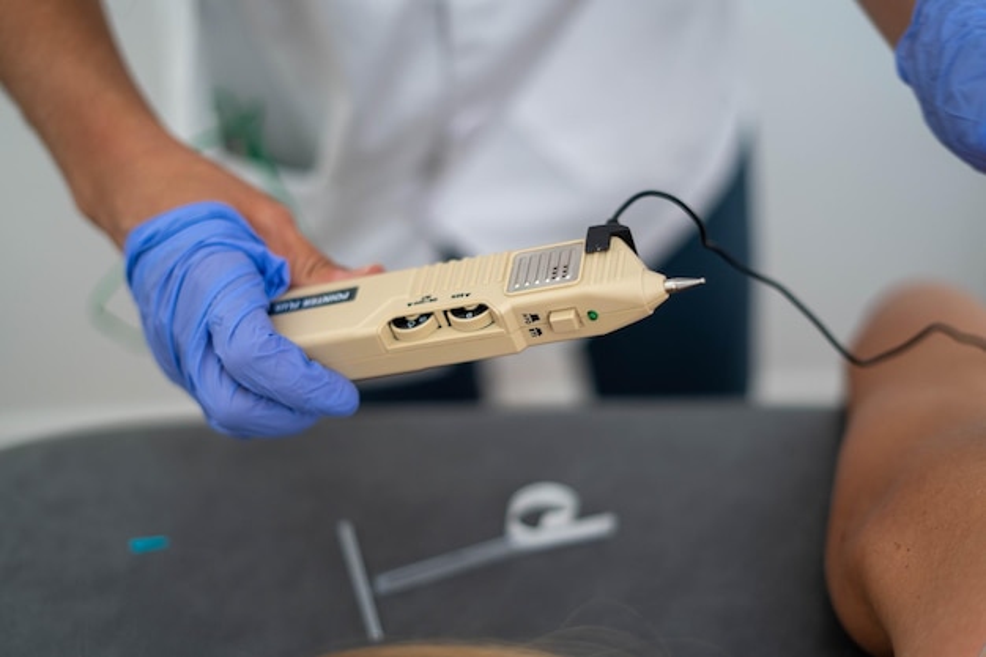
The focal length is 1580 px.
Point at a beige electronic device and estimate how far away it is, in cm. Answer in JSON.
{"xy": [471, 306], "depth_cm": 60.7}
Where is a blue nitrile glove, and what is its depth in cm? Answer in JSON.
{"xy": [227, 325], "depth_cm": 63.7}
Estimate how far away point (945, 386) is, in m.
0.711
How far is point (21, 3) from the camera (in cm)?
71.6
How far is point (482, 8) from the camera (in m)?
0.785
